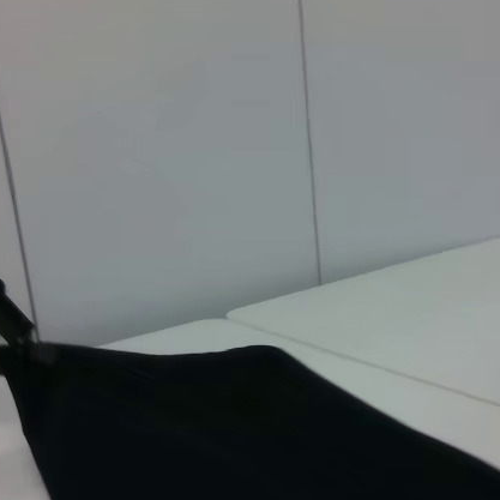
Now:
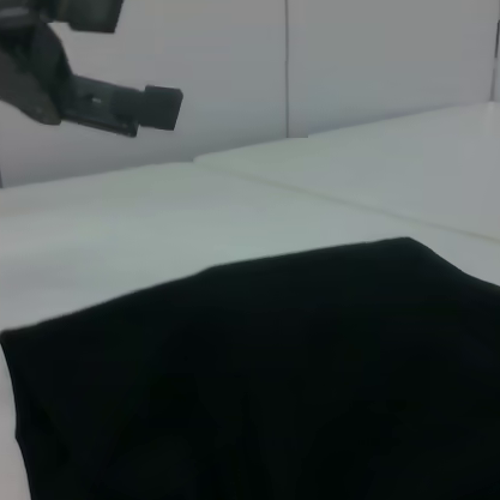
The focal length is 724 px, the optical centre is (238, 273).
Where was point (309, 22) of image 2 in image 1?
[334, 172]
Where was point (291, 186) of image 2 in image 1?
[322, 346]
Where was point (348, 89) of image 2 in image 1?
[377, 231]
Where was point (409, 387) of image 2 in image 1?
out of view
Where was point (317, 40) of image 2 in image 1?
[342, 188]
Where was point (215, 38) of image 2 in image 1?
[242, 197]
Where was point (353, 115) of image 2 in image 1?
[384, 255]
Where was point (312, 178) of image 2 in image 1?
[343, 335]
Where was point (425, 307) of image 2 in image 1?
out of view
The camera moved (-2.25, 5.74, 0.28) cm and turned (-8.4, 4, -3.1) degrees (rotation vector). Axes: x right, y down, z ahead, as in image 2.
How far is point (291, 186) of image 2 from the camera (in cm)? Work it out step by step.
Same point in image 1: (322, 346)
Lens distortion: small
With the camera's turn undone = (322, 346) rotated by (8.4, -4, 3.1) degrees = (270, 243)
Disparity in y = 243 - 186 = 57 px
Pixels from centre = 243 - 273 = -30 px
Depth = (focal length * move down - pixels from centre * move ahead) / disparity = (724 * 5.74 - (-30) * 0.28) / 57 = (4155.76 - (-8.4)) / 57 = 4164.16 / 57 = 73.1 cm
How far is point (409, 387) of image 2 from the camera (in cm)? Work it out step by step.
Same point in image 1: out of view, so can't triangulate
Depth ≈ 33.4 cm
